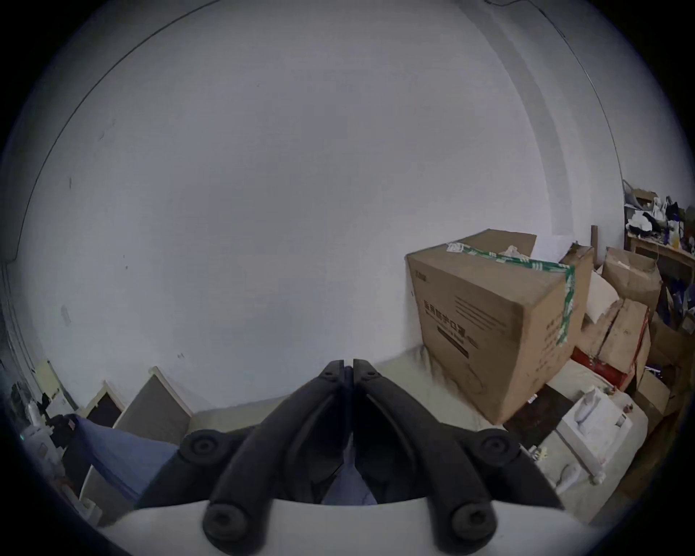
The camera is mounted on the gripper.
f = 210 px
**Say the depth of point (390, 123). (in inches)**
28.4 inches

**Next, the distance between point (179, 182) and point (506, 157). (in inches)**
67.4 inches

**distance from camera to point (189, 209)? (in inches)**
26.5 inches

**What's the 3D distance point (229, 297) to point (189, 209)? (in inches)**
16.8 inches

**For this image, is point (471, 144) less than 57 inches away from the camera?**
yep

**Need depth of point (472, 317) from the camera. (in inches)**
20.9 inches

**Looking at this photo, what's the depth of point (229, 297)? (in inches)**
31.4 inches

